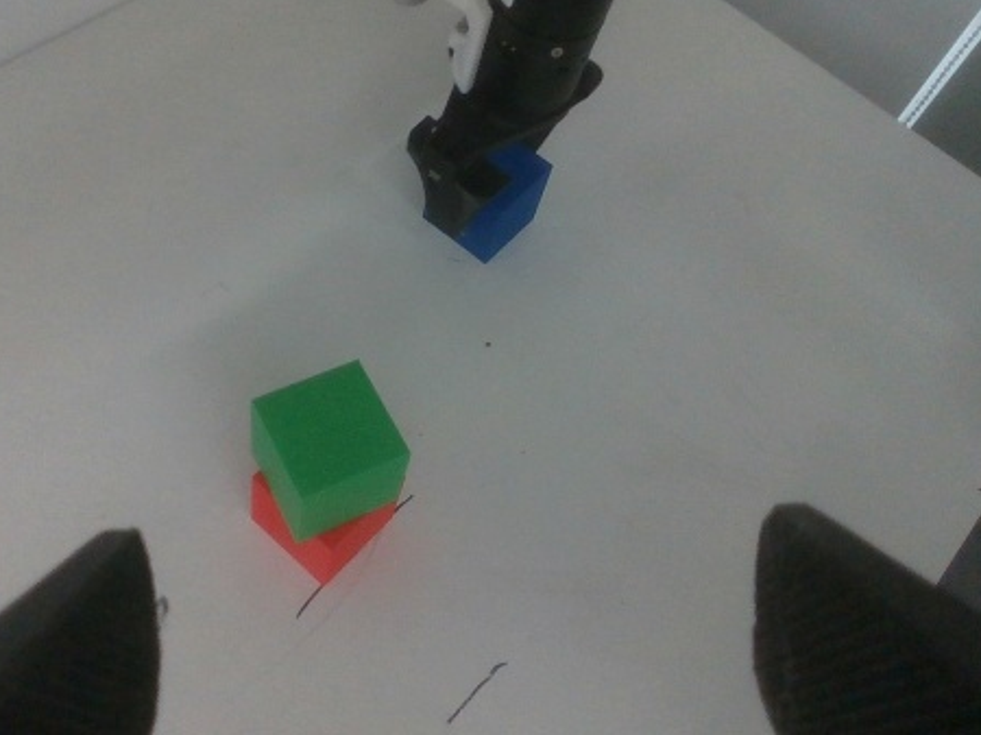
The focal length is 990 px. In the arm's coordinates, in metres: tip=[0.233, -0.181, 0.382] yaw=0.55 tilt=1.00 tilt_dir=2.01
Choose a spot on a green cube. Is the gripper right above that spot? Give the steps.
Green cube: pixel (330, 448)
Going straight down, the gripper lands: below the picture
Offset right in the picture ~ -0.008 m
Offset up in the picture ~ 0.161 m
Picture right, in the arm's axes = (cos(yaw), sin(yaw)) = (cos(0.55), sin(0.55)) = (0.853, 0.523)
Picture up, in the arm's axes = (-sin(yaw), cos(yaw)) = (-0.523, 0.853)
Move = offset right * picture right + offset up * picture up = -0.008 * (0.853, 0.523) + 0.161 * (-0.523, 0.853) = (-0.091, 0.133) m
Target = tip + move = (0.233, -0.181) + (-0.091, 0.133) = (0.142, -0.048) m
Distance to move = sqrt((-0.091)**2 + 0.133**2) = 0.161 m
Lined up (within 0.02 m)? 0.161 >= 0.02, so no
